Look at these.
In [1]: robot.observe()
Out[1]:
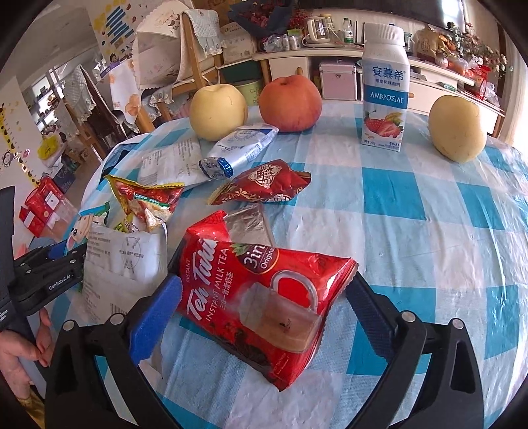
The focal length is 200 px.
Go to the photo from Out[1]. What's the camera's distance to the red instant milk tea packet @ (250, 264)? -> ~93 millimeters
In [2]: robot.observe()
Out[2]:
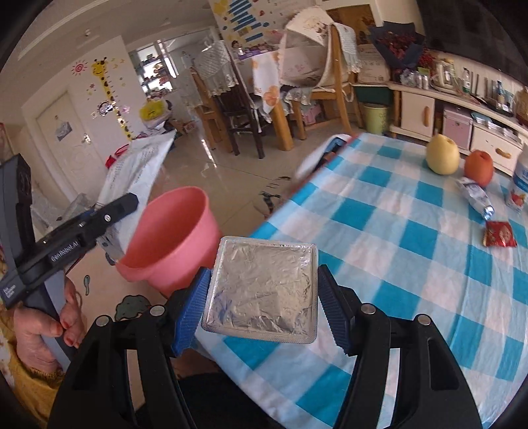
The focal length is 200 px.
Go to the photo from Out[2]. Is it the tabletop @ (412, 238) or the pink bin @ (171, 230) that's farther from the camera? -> The pink bin
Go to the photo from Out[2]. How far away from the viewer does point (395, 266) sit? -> ~212 millimeters
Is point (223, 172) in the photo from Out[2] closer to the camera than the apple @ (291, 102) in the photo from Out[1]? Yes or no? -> No
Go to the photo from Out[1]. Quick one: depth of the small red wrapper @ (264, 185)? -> ~150 millimeters
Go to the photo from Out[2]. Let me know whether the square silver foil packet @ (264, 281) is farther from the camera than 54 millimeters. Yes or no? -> Yes
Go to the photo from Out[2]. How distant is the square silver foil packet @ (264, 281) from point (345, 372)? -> ~145 millimeters
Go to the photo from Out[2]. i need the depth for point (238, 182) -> ~1402 millimeters
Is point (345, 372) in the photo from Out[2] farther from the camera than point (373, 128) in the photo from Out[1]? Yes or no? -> No
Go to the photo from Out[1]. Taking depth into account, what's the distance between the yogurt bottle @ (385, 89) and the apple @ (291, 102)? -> ~103 millimeters
